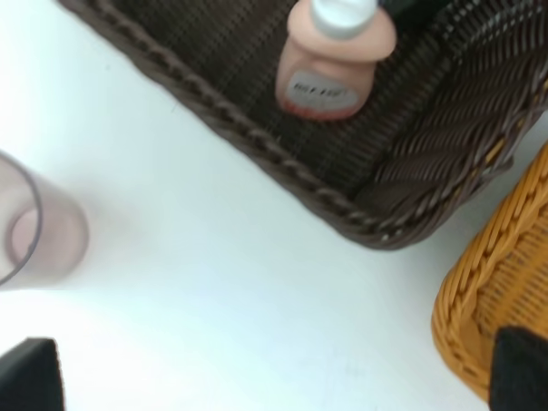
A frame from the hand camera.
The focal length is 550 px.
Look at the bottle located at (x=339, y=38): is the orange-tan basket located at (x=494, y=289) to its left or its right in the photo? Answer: right
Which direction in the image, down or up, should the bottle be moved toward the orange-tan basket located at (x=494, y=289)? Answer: down
